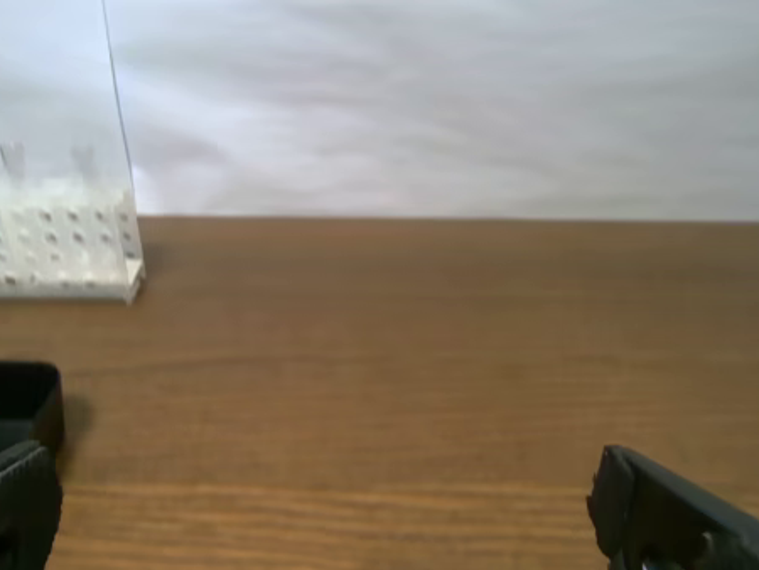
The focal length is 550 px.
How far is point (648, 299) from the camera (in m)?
0.49
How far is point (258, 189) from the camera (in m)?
0.61
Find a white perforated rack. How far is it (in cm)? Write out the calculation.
Position in the image: (5, 236)
Edge pixels: (15, 296), (16, 180)
Size in pixels = sqrt((16 - 15)**2 + (296 - 180)**2) = 116 px
Actual size ~ 9.7 cm
Distance = focal length * actual size / size in pixels = 550 * 9.7 / 116 = 46.0 cm
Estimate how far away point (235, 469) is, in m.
0.32
